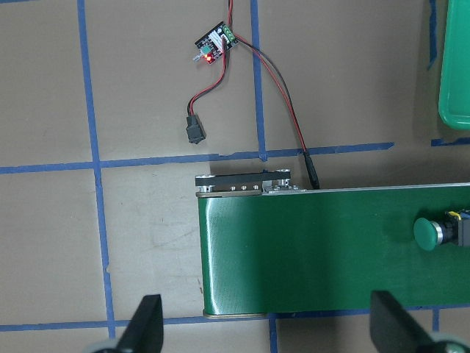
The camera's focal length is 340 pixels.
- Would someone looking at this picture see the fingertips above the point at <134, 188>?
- No.
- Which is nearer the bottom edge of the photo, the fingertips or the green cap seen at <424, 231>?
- The fingertips.
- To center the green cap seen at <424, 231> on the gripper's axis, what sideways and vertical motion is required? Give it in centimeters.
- Right by 21cm; down by 3cm.
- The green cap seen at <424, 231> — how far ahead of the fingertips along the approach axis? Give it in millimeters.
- About 245mm.
